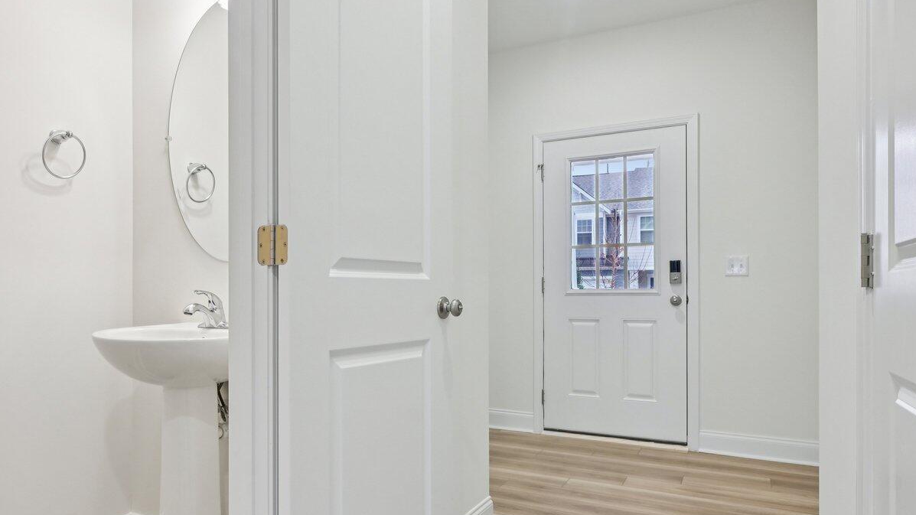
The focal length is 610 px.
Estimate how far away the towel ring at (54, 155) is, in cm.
204.8
